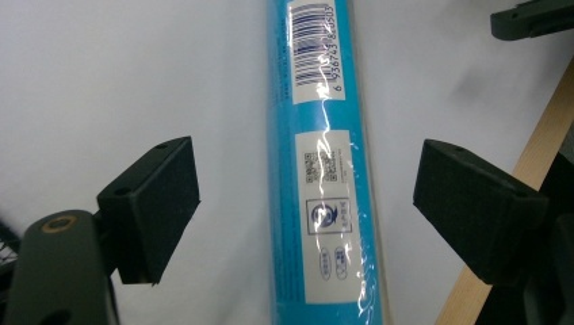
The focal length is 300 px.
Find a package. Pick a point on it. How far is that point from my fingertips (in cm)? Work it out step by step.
Where the fingertips would meet: pixel (300, 149), depth ≈ 10.8 cm
Package: pixel (328, 285), depth ≈ 12.4 cm
Ahead = object depth − fingertip depth = 12.4 − 10.8 = 1.6 cm
Right of the fingertips ≈ 1.3 cm
Down from the fingertips ≈ 5.6 cm
Distance = √(ahead² + right² + down²) = √(1.6² + 1.3² + 5.6²) = 6.0 cm
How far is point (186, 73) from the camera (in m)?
0.20
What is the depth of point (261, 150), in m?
0.19
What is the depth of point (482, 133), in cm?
20.7
